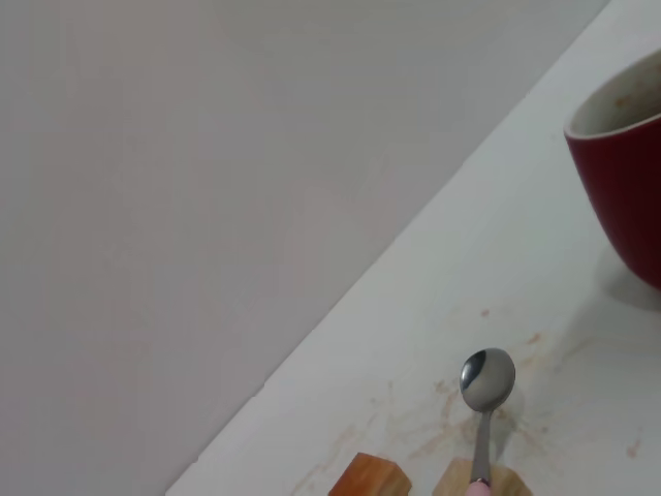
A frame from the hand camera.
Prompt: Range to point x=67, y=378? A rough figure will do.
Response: I'd say 0.40 metres.

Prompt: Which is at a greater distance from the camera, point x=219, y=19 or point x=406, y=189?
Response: Farther: point x=406, y=189

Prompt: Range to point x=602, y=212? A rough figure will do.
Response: 0.27 metres, roughly.

